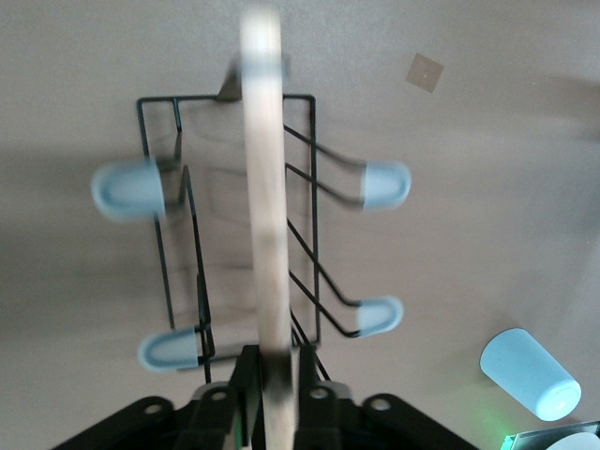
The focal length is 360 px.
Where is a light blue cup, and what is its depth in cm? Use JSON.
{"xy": [516, 361], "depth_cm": 41.5}
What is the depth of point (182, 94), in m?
0.269
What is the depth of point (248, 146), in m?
0.127
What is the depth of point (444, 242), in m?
0.375
